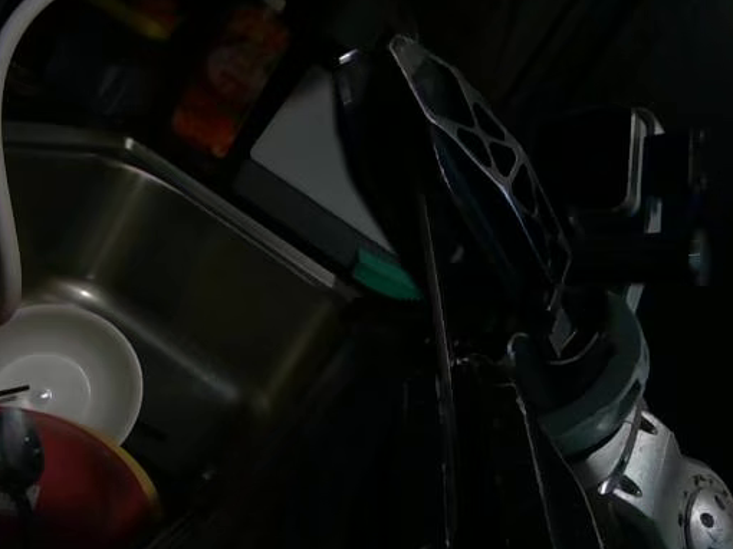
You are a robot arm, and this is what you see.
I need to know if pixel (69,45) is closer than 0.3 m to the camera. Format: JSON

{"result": false}

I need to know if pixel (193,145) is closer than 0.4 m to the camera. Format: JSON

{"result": false}

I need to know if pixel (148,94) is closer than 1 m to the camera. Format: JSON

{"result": true}

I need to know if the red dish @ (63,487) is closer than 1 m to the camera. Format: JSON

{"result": true}

